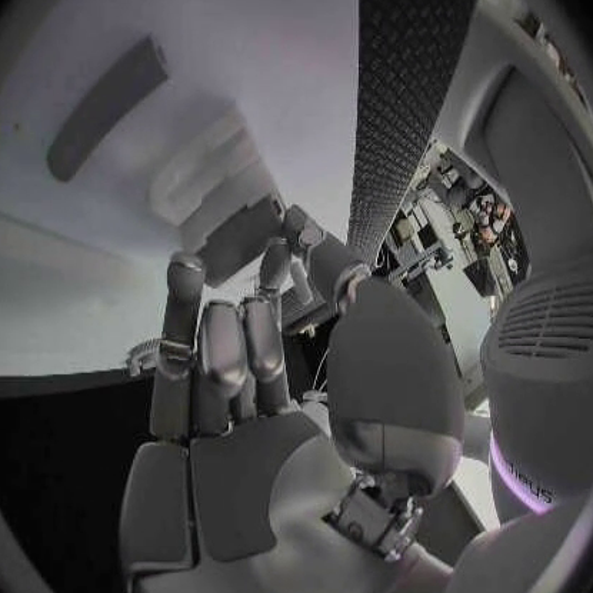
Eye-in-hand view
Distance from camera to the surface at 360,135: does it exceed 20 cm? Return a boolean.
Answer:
False
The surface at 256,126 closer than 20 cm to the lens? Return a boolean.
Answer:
True
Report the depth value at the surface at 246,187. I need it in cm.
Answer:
10.8
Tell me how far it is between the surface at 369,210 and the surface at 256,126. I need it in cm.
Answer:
19.9
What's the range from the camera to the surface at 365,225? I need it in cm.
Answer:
27.4
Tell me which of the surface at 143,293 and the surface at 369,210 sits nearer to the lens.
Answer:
surface at 143,293
